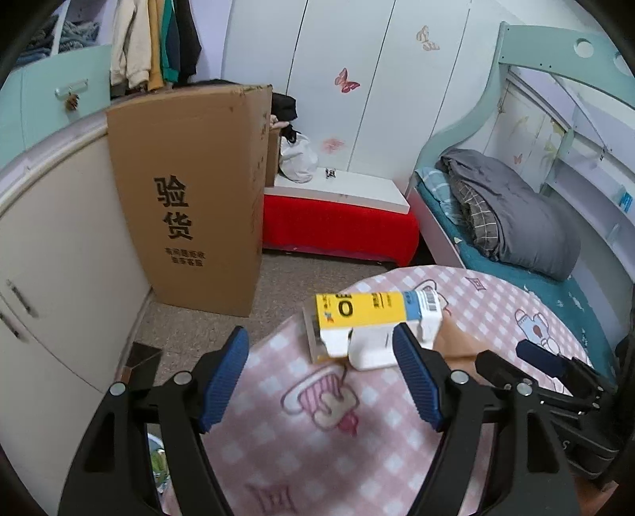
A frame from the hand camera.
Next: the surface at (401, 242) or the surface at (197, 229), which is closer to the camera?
surface at (197, 229)
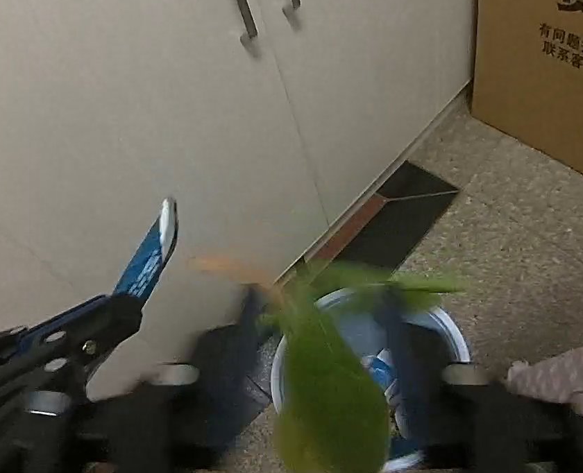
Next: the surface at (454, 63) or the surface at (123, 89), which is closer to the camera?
surface at (123, 89)
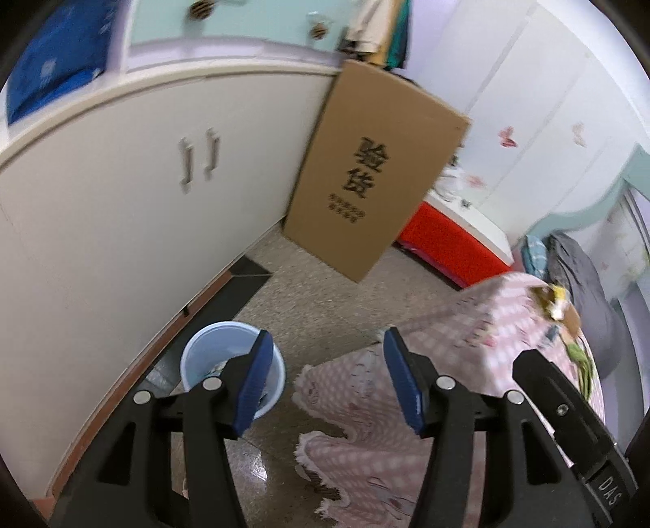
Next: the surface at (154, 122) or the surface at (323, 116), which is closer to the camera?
surface at (154, 122)
